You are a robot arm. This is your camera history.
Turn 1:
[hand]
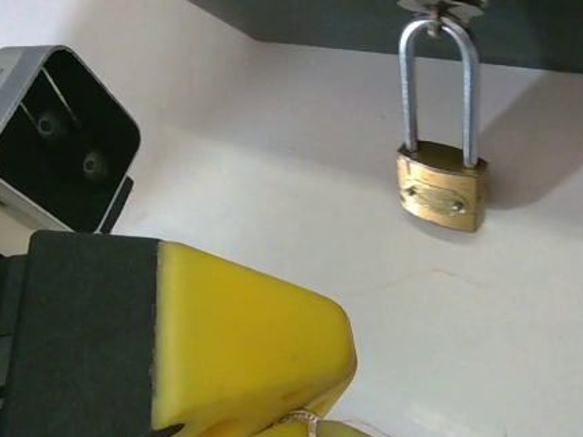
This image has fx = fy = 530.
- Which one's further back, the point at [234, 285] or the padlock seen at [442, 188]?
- The padlock seen at [442, 188] is farther.
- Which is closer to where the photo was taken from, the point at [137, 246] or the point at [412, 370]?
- It looks like the point at [137, 246] is nearer.
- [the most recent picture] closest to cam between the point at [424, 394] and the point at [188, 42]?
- The point at [424, 394].
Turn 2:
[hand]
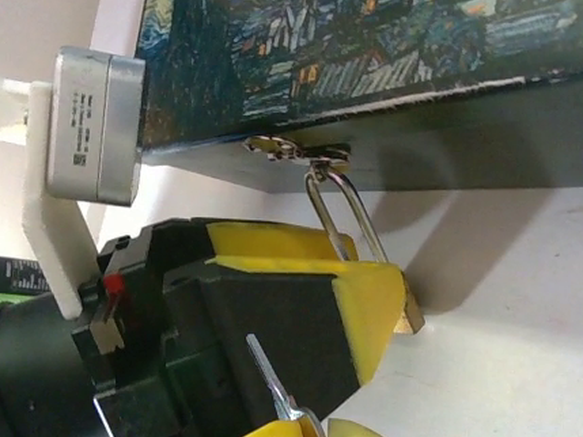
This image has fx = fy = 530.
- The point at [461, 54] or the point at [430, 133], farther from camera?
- That would be the point at [430, 133].
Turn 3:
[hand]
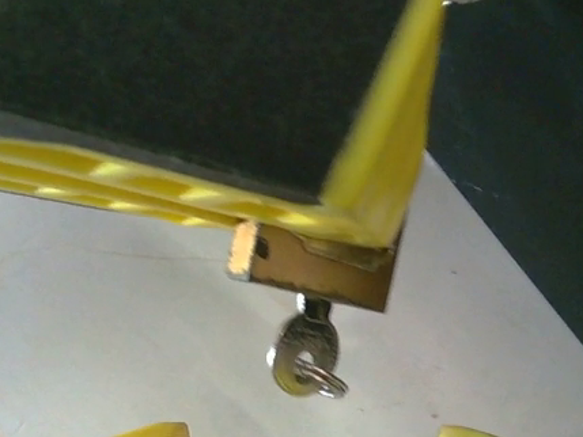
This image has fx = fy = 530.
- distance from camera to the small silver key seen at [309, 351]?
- Looks like 8.8 cm.
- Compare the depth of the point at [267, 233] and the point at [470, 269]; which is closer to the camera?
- The nearer one is the point at [267, 233].
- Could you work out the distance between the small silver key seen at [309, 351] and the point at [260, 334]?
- Just about 4.3 cm.
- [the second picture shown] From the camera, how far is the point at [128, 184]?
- Estimated at 16.0 cm.
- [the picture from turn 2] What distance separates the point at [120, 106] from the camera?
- The camera is 15.6 cm from the point at [120, 106].
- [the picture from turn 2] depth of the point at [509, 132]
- I'd say 12.4 cm.
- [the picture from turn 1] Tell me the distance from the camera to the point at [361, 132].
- It's roughly 21.7 cm from the lens.
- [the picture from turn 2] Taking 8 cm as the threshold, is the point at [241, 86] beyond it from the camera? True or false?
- True.
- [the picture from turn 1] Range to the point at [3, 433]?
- That's 8.8 cm.
